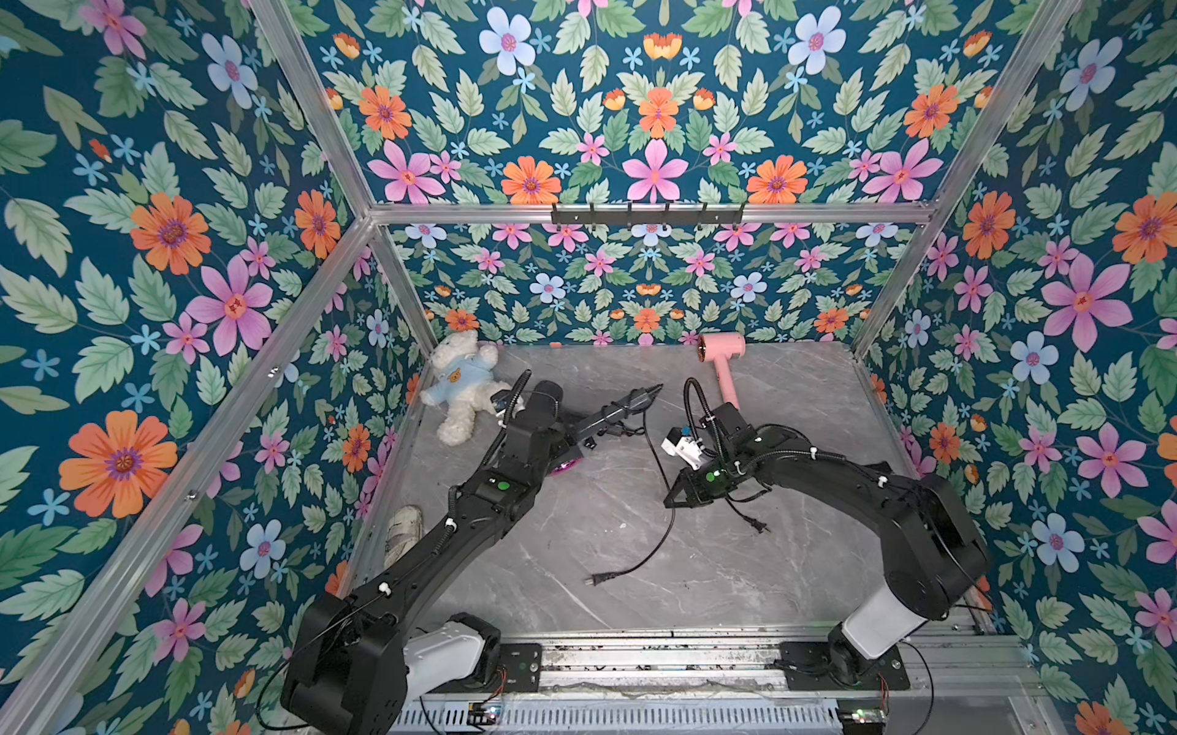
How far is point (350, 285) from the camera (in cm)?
93.4
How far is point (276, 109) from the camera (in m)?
0.728
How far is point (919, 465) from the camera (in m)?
1.035
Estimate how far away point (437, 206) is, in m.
0.946
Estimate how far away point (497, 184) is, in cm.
91.3
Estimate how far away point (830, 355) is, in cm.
122.6
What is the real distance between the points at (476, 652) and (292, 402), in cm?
52.0
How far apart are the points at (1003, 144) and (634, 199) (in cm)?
67.7
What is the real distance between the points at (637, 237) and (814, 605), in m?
0.826
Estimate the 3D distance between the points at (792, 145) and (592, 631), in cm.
97.5
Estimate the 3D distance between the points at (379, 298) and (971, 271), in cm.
125.3
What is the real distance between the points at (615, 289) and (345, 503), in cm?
75.7
